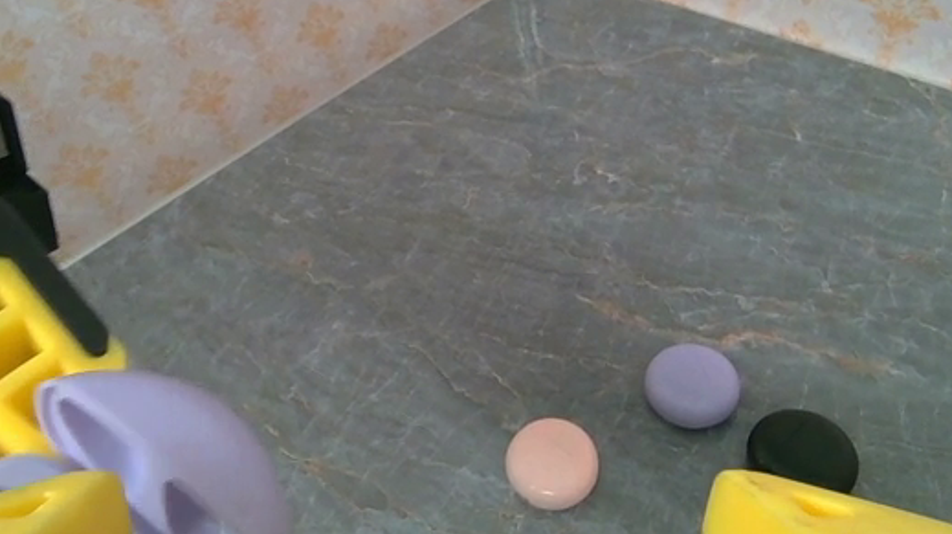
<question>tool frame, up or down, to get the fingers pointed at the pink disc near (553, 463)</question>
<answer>down</answer>
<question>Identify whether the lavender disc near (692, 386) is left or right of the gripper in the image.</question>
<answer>right</answer>
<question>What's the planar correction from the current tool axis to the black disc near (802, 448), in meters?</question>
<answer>right by 0.191 m, then down by 0.176 m</answer>
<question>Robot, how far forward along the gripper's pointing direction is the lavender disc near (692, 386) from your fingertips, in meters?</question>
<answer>approx. 0.244 m</answer>
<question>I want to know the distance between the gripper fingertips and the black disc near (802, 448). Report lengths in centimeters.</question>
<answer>approx. 32.8 cm</answer>
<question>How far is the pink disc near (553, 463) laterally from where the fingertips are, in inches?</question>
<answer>right by 2.9 in</answer>
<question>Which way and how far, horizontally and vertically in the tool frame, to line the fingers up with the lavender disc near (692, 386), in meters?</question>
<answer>right by 0.150 m, then down by 0.171 m</answer>
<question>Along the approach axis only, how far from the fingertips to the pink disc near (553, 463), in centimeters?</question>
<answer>approx. 21.7 cm</answer>
